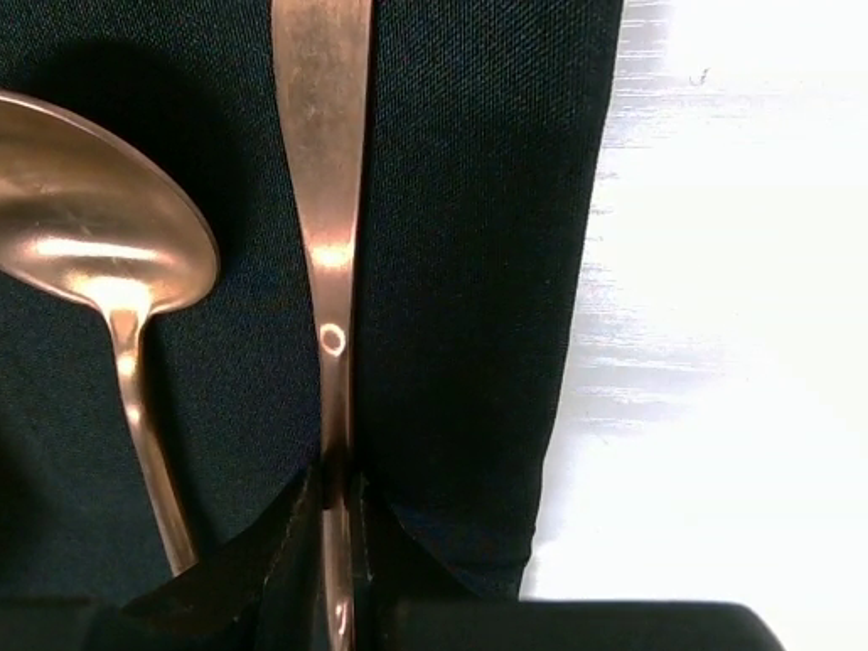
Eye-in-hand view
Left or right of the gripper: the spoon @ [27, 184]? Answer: left
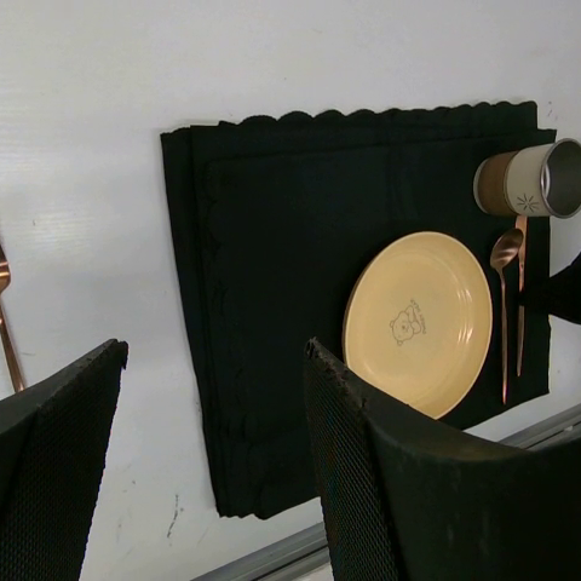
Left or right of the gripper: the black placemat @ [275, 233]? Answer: right
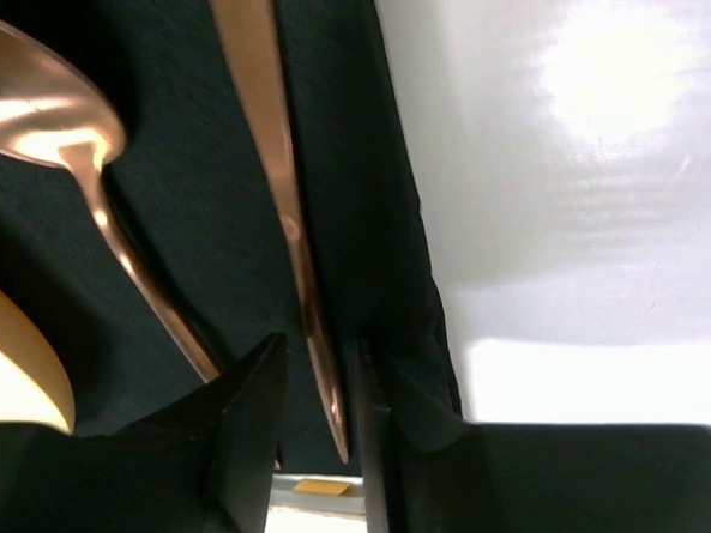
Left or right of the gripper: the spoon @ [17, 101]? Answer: left
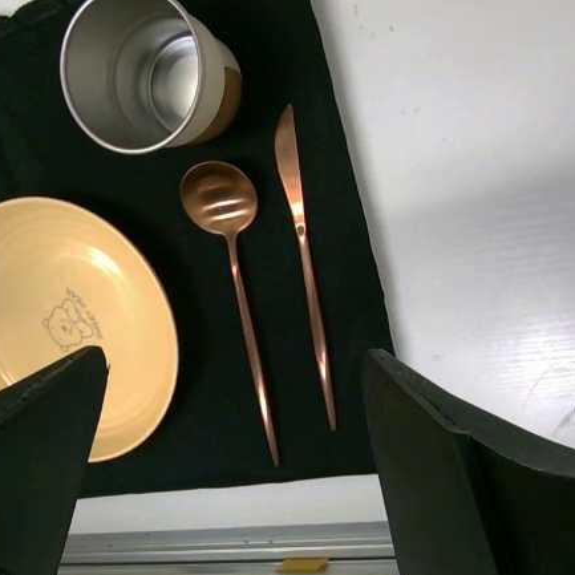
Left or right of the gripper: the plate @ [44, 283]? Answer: left
